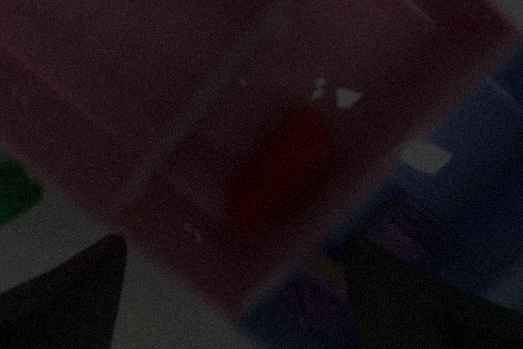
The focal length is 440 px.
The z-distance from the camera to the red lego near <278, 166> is 21.3 cm.
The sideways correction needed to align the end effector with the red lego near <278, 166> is 2.1 cm right.
